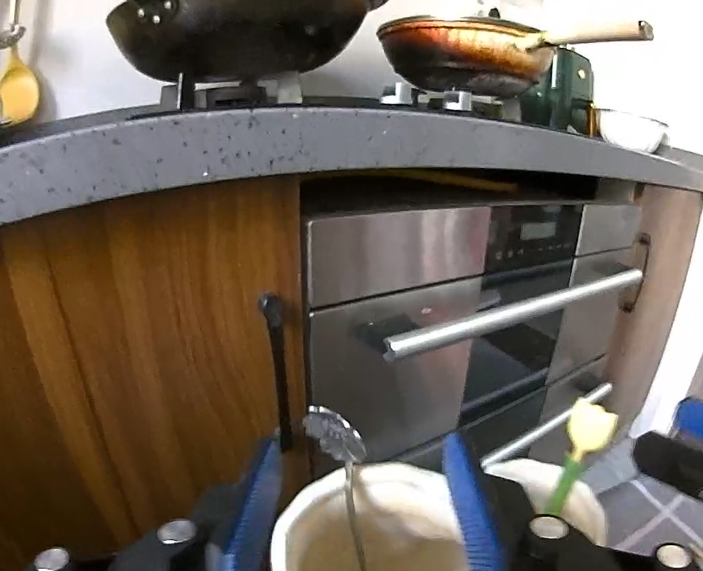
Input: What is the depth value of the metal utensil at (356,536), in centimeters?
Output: 15.3 cm.
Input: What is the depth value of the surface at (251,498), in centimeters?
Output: 9.1 cm.
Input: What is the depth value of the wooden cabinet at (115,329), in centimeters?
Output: 27.7 cm.
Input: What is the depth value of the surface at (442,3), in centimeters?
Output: 93.4 cm.
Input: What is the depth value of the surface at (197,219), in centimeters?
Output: 28.6 cm.
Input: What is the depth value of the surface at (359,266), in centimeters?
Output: 37.1 cm.
